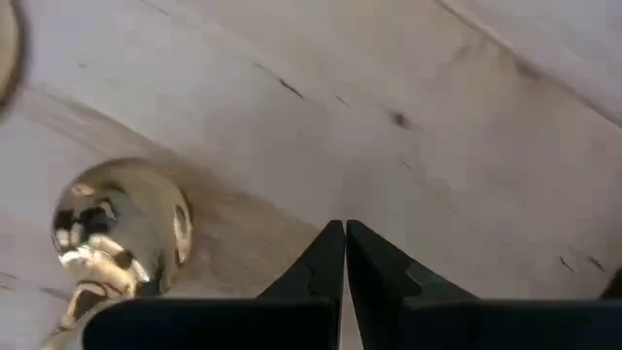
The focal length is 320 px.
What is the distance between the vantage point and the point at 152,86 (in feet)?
0.33

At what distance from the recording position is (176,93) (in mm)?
101

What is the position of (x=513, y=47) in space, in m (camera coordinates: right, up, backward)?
(0.070, 0.045, -0.108)

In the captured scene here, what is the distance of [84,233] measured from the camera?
0.09 metres

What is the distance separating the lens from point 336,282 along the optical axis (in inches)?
2.49

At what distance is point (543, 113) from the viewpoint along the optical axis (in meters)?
0.11

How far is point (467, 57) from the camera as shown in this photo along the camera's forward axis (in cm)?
10.7

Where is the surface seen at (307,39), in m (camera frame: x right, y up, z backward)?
(-0.001, 0.045, -0.102)

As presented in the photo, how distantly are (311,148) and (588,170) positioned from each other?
0.345 feet

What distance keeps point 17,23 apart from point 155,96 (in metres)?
0.04

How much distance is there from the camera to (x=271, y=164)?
0.11 meters

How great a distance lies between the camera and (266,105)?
0.342ft

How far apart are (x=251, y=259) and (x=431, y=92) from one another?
8.6cm

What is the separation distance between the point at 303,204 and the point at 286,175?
0.47 inches
